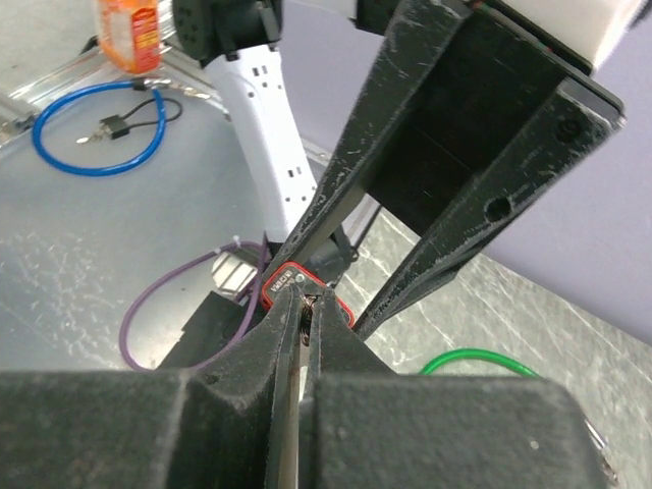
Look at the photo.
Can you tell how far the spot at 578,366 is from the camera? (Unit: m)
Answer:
0.652 m
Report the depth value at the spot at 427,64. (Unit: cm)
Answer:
14.9 cm
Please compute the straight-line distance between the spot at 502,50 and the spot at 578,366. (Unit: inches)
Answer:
25.4 in
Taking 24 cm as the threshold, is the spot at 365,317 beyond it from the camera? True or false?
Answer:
false
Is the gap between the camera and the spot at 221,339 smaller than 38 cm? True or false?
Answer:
false
